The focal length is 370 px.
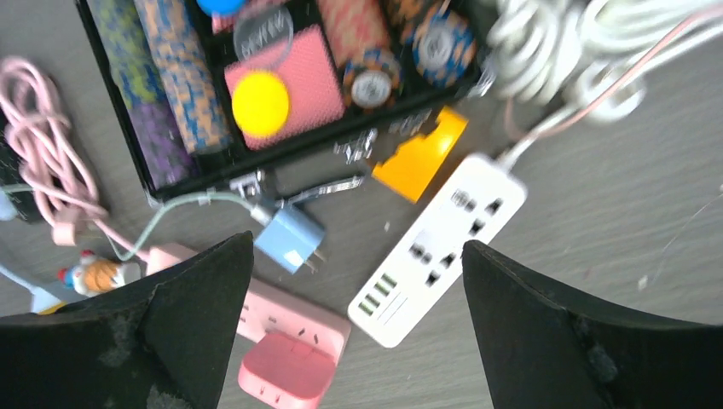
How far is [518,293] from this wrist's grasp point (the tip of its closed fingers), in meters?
0.070

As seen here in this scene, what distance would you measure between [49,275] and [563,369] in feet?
1.716

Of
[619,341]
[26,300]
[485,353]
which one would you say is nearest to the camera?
[619,341]

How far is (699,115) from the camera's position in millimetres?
231

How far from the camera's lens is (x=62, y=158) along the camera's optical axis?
363 millimetres

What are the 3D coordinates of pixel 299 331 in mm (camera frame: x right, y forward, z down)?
(-54, 310, 106)

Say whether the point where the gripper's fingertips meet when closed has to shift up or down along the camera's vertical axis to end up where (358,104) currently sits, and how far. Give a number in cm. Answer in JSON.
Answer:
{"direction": "up", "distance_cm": 8.9}

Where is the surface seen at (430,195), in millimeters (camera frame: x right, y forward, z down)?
(52, 287, -8)

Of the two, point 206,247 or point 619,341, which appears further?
point 206,247

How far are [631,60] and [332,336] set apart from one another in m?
0.278

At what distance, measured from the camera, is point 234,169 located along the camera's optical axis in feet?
0.942

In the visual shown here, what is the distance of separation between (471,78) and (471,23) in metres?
0.034

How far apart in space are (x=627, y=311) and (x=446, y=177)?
208 mm

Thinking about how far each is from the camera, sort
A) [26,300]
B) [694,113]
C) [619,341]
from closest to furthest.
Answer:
[619,341]
[694,113]
[26,300]

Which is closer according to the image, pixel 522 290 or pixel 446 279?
pixel 522 290

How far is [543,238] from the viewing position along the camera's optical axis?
0.885 feet

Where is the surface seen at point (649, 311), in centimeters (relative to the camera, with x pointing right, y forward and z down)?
(20.2, 25.8, 7.5)

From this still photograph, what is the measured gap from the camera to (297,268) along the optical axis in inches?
11.90

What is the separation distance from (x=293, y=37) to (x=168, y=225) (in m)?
0.223

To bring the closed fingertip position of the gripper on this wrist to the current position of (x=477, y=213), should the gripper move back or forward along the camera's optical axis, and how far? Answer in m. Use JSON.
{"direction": "forward", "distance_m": 0.102}

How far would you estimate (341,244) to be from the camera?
31.6 centimetres

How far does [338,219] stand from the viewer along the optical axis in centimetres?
31.3

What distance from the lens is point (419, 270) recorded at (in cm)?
26.9

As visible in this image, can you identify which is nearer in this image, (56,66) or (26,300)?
(56,66)

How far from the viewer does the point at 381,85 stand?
253mm

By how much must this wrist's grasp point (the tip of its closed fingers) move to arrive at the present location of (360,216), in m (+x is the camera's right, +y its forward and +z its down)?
(0.000, 0.158, -0.007)

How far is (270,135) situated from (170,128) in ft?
0.280
